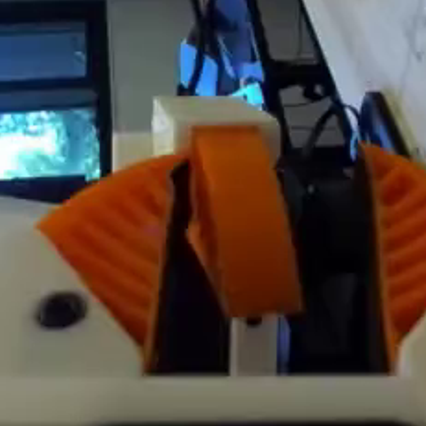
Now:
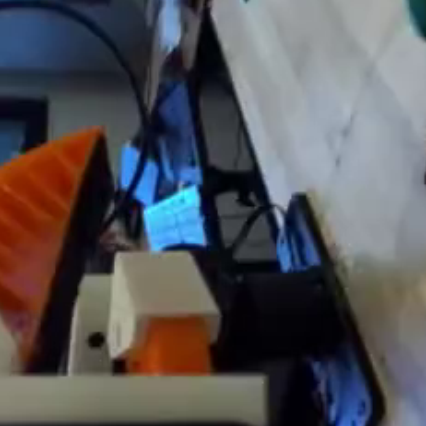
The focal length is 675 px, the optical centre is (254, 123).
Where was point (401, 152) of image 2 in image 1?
out of view
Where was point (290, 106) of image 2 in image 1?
out of view
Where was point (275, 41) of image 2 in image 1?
out of view
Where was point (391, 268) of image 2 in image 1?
out of view
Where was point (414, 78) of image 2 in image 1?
out of view
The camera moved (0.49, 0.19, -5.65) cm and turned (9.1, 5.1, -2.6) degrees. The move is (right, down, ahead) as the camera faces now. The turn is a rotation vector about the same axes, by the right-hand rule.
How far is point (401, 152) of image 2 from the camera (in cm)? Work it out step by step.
Match in image 1: out of view, so can't triangulate
Depth ≈ 41.8 cm
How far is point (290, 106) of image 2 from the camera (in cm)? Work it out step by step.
Match in image 1: out of view, so can't triangulate
Depth ≈ 62.0 cm
